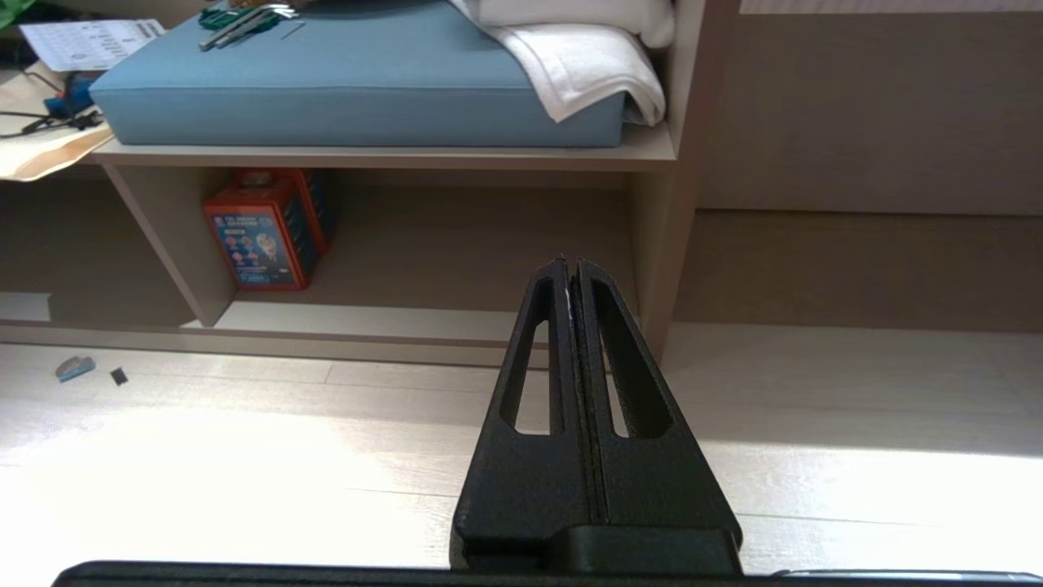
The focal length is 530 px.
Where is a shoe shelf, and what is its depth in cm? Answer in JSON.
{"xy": [424, 321], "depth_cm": 96.3}
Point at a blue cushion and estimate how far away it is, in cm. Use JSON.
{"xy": [342, 90], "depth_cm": 67.4}
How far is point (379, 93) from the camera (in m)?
0.673
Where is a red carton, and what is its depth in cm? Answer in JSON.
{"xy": [265, 232], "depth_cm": 94.1}
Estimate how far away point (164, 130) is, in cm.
71.9
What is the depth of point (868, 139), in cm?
115.5
